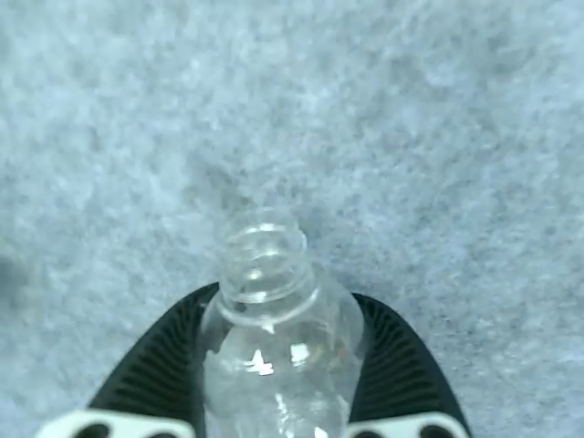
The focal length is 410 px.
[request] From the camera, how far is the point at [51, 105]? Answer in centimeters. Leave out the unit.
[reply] 10.2
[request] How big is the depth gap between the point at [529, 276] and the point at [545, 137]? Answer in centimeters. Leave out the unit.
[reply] 2.4
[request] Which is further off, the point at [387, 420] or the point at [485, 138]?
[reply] point at [485, 138]
